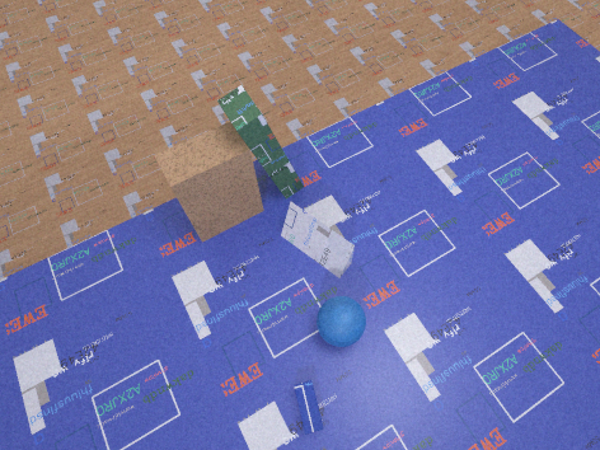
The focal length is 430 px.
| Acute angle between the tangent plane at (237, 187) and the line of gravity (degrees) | 0 |
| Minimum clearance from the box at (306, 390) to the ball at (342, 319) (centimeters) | 5 |
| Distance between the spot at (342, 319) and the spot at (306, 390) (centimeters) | 10 |
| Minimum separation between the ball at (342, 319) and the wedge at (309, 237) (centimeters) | 4 |
